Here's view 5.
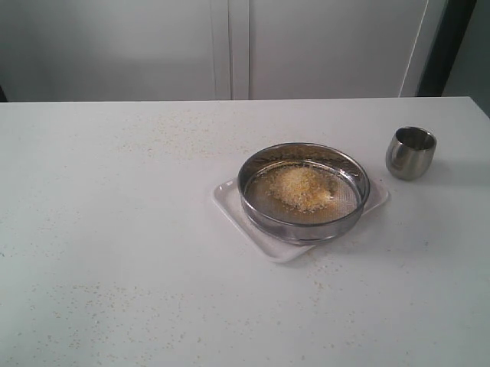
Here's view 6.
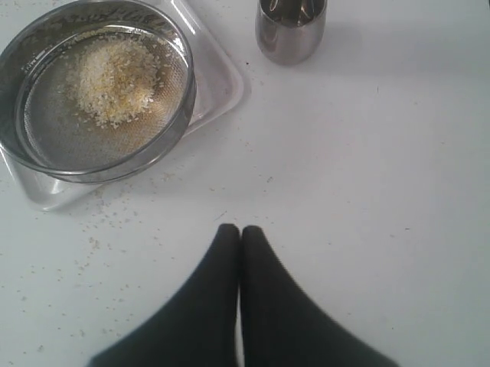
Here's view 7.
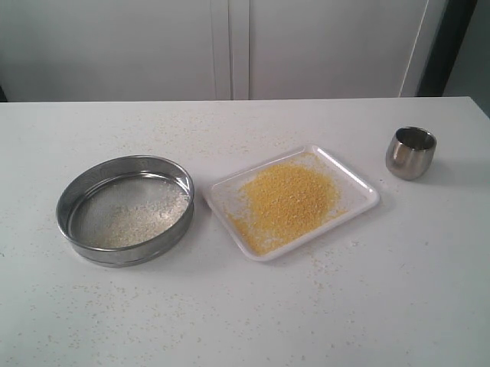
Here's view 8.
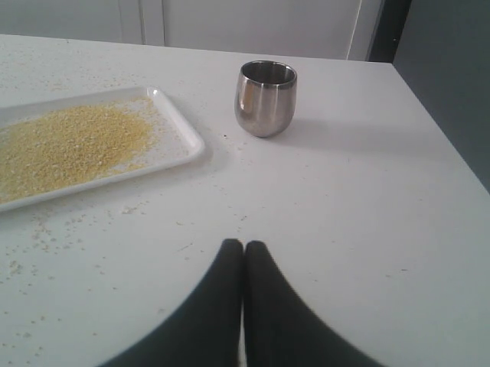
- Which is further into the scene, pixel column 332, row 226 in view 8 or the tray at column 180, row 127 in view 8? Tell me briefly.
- Looks like the tray at column 180, row 127 in view 8.
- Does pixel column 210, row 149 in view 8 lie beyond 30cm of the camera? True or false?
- True.
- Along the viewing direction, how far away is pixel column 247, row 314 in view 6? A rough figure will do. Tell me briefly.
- 9cm from the camera.
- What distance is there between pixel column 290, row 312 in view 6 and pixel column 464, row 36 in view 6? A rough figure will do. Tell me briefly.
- Approximately 50cm.
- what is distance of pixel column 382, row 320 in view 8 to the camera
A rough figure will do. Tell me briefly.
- Estimated at 28cm.
